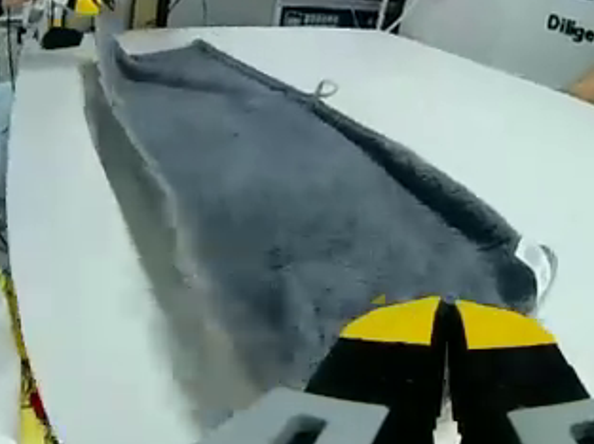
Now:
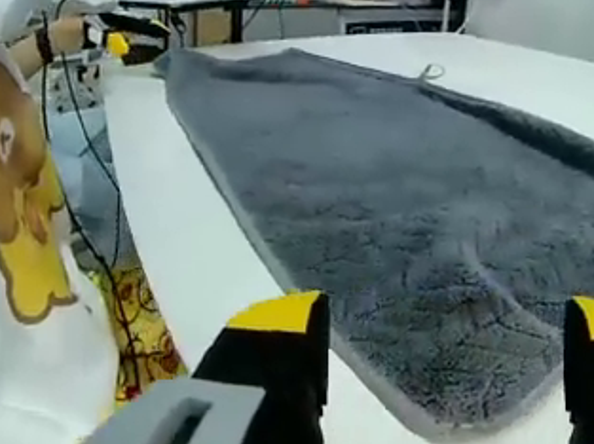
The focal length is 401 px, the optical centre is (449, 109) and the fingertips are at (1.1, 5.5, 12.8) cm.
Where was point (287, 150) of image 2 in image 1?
[168, 171]
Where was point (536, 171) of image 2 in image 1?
[409, 225]
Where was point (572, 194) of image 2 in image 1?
[441, 258]
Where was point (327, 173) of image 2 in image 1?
[198, 204]
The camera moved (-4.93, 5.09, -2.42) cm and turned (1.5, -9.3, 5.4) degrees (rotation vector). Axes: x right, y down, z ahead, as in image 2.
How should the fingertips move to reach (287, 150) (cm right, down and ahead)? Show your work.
In image 1: (168, 171)
Lens distortion: too large to triangulate
Depth ≈ 34.3 cm
Right of the camera ≈ -14.8 cm
Down from the camera ≈ 3.8 cm
Offset = (right, down, depth) − fingertips = (-14.8, 3.8, 34.3) − (1.1, 5.5, 12.8) = (-15.9, -1.7, 21.5) cm
Between the fingers? no
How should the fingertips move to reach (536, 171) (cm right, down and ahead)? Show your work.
In image 1: (409, 225)
Lens distortion: small
With the camera's turn undone = (409, 225) rotated by (-1.5, 9.3, -5.4) degrees = (486, 237)
Parallax in y = 237 − 171 = 66 px
Pixels from centre = 237 − 109 = 128 px
Depth = (focal length × move down − pixels from centre × move ahead) ÷ parallax = (401 × 5.09 − 128 × (-2.42)) ÷ 66 = (2041.09 − (-309.76)) ÷ 66 = 2350.85 ÷ 66 = 35.6 cm
Right of the camera ≈ 7.9 cm
Down from the camera ≈ 5.7 cm
Offset = (right, down, depth) − fingertips = (7.9, 5.7, 35.6) − (1.1, 5.5, 12.8) = (6.8, 0.2, 22.8) cm
Between the fingers? no
